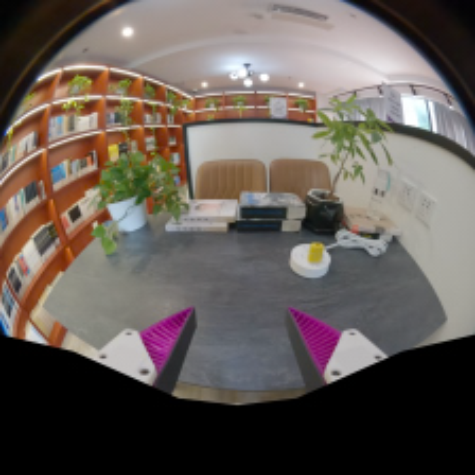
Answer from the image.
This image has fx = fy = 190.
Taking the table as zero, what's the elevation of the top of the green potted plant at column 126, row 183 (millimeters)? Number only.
260
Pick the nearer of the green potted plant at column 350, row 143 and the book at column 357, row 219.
green potted plant
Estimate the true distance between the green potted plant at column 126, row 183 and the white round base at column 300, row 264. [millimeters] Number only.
564
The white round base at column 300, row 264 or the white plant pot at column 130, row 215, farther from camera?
white plant pot
